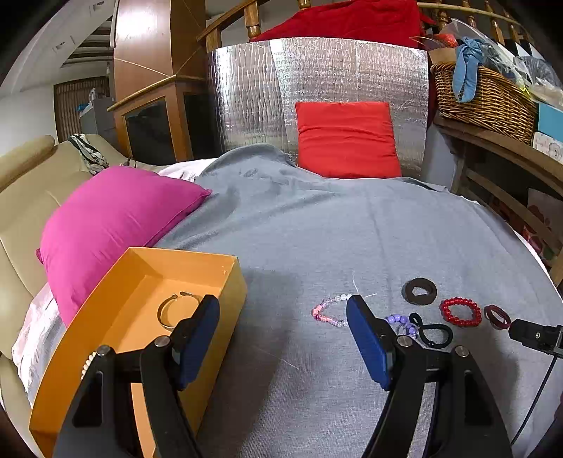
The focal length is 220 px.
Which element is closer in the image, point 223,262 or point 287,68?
point 223,262

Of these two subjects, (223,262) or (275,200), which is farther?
(275,200)

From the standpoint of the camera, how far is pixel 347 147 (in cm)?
72.6

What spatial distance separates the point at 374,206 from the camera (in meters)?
0.457

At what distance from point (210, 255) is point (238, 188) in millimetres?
320

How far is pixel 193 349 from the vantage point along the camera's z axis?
73 mm

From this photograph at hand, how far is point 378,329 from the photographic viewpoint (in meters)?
0.080

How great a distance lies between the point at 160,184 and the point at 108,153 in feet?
2.086

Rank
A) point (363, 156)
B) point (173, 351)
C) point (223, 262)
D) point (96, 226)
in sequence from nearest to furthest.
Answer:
point (173, 351), point (223, 262), point (96, 226), point (363, 156)

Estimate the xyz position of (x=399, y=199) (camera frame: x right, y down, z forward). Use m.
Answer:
(0.304, -0.107, 0.487)

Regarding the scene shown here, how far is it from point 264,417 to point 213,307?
0.138m

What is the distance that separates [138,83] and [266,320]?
42.27 inches

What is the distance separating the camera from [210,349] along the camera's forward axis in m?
0.178

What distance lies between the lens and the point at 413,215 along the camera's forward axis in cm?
41.5

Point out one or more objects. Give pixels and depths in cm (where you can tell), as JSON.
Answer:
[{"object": "orange box", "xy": [147, 260], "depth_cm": 29.1}, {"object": "gold bangle", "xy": [172, 311]}]

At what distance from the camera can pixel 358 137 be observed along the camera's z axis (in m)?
0.726

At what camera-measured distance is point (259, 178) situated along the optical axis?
544 millimetres

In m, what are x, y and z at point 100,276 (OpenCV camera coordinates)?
(-0.276, 0.053, 0.243)
